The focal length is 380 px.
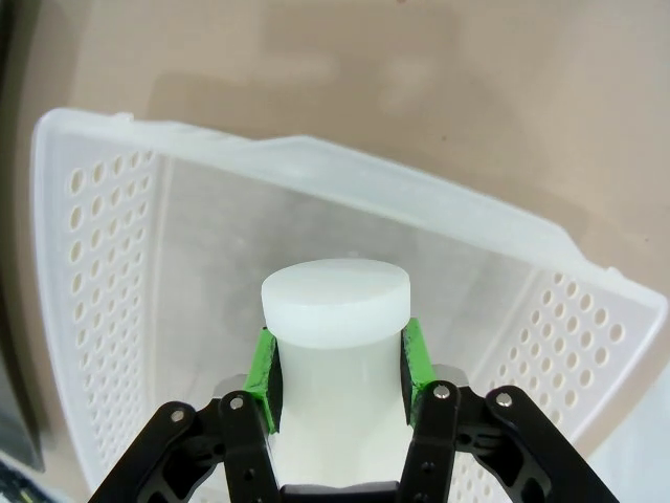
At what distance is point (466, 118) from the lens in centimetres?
14.0

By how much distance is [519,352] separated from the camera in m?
0.18

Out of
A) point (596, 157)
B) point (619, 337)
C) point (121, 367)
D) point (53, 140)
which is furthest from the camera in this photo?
point (121, 367)

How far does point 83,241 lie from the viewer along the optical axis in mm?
109

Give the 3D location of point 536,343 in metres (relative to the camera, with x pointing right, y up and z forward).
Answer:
(0.099, -0.040, 0.167)

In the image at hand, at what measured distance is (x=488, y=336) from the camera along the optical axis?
188 mm

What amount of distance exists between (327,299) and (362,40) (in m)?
0.10

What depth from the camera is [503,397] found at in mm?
96

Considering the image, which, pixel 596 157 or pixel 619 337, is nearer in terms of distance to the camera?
pixel 619 337

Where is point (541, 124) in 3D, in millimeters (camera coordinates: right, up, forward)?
(89, 59, 140)

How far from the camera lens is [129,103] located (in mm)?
134

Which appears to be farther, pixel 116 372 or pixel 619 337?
pixel 116 372

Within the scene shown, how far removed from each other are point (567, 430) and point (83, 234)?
20.5 centimetres

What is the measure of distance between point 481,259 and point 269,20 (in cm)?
13.7

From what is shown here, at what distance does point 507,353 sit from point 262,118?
16.6 cm

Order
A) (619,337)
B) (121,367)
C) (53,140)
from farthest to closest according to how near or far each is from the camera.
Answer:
(121,367) → (619,337) → (53,140)

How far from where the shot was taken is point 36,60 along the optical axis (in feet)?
0.39

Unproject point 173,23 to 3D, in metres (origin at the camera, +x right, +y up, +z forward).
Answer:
(-0.065, 0.095, 0.120)

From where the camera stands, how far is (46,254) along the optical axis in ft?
0.29

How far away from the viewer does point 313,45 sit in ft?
0.42

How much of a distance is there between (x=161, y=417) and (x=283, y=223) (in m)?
0.09

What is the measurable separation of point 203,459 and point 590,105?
204mm

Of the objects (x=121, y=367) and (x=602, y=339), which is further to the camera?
(x=121, y=367)
